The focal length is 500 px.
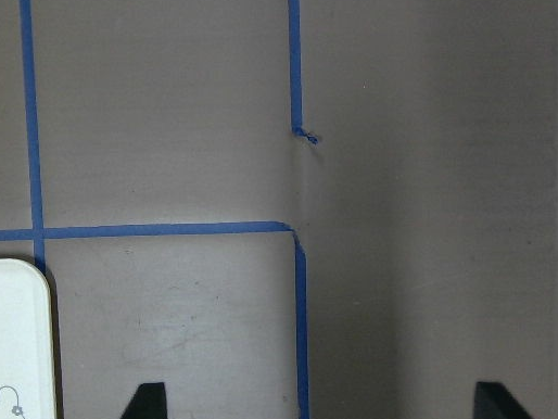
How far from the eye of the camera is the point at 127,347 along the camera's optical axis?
47.0cm

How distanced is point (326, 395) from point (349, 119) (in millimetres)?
258

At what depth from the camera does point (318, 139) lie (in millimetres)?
458

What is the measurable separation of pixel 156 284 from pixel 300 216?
0.15m

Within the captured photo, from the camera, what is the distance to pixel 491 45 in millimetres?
452

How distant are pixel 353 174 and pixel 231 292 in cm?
15.7

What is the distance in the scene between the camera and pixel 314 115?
457mm

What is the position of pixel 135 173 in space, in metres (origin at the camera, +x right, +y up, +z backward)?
(-0.131, 0.033, -0.461)

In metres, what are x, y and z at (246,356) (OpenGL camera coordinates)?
(-0.030, -0.138, -0.471)

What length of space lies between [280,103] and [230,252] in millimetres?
143

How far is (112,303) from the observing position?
0.47m

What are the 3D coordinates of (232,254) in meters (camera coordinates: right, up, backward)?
(-0.043, -0.042, -0.465)

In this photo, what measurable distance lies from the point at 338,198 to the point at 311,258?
0.202 feet

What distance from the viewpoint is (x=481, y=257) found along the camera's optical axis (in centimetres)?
46.4

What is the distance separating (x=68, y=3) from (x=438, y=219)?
386mm

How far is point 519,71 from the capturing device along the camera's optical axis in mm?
454

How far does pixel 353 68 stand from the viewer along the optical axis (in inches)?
17.87

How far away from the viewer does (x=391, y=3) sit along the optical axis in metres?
0.45
